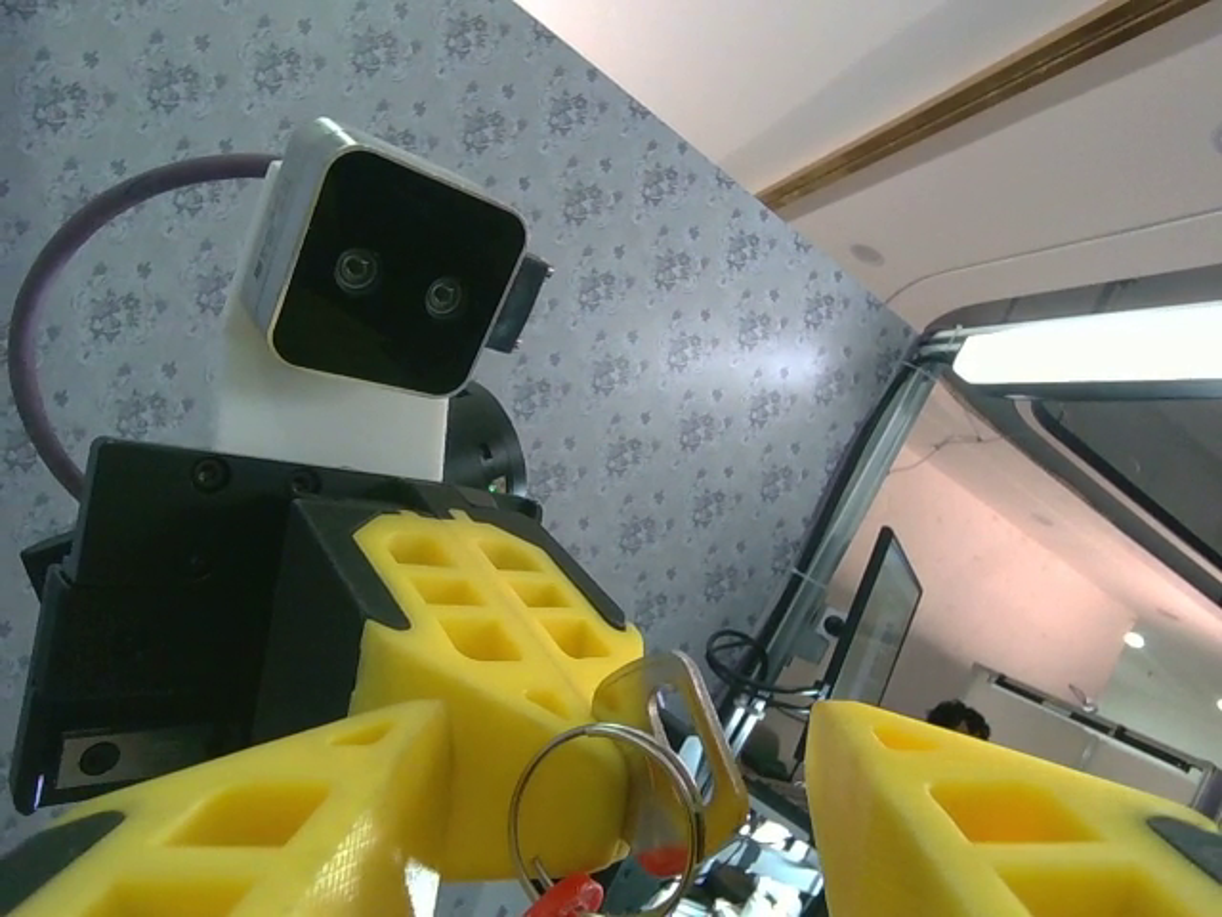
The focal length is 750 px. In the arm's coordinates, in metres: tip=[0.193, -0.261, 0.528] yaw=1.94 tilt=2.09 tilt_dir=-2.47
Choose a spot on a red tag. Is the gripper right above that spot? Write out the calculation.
Red tag: at (663, 860)
Going straight down, the gripper lands at: (630, 741)
Error right in the image ≈ 0.009 m
Error up in the image ≈ -0.004 m
Image right, in the arm's axes = (cos(yaw), sin(yaw)) = (cos(1.94), sin(1.94)) = (-0.361, 0.933)
Image up, in the arm's axes = (-sin(yaw), cos(yaw)) = (-0.933, -0.361)
Move = error right × image right + error up × image up = 0.009 × (-0.361, 0.933) + (-0.004) × (-0.933, -0.361) = (0.000, 0.010) m
Goal = tip + move = (0.193, -0.261) + (0.000, 0.010) = (0.193, -0.251) m
Length of the move = √(0.000² + 0.010²) = 0.010 m
Lined up (within 0.02 m)? 0.010 < 0.02, so yes
